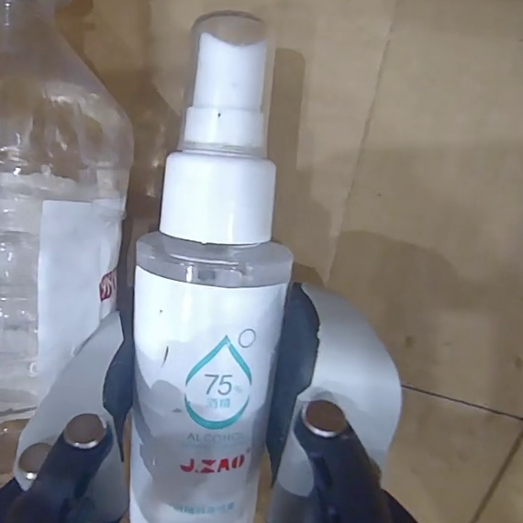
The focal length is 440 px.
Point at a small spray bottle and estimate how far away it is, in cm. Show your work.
Pixel: (209, 278)
Edge pixels: (135, 286), (285, 295)
Size in the image = sqrt((285 - 135)^2 + (295 - 286)^2) = 150 px
Real size ≈ 3.6 cm
Distance from the camera = focal length * real size / size in the image = 440 * 3.6 / 150 = 10.6 cm
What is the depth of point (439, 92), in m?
0.097
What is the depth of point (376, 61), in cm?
10.0
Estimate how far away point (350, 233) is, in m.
0.111
